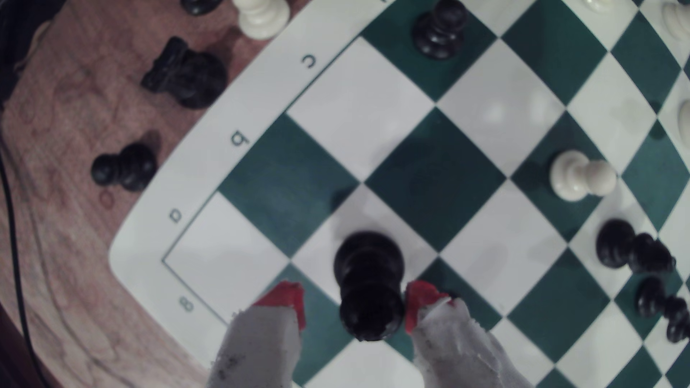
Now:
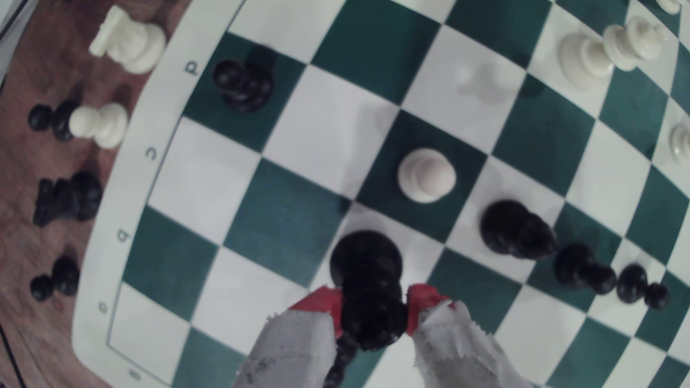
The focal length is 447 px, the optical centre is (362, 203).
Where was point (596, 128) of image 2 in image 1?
[689, 183]
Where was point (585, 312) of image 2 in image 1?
[643, 340]
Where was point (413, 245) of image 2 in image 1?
[544, 236]
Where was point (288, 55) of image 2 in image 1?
[483, 22]
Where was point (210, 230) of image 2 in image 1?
[354, 163]
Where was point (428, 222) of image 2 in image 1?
[562, 218]
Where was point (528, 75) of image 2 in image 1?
[657, 121]
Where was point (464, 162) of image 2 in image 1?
hidden
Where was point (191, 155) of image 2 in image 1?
[357, 79]
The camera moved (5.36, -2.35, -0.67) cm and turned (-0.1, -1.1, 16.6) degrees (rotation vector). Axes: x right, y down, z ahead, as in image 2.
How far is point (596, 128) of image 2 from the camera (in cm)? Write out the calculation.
In image 1: (689, 183)
Lens distortion: too large to triangulate
Depth by eye ≈ 15.6 cm
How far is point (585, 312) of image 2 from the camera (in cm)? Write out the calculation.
In image 1: (643, 340)
Lens distortion: too large to triangulate
Depth by eye ≈ 16.3 cm
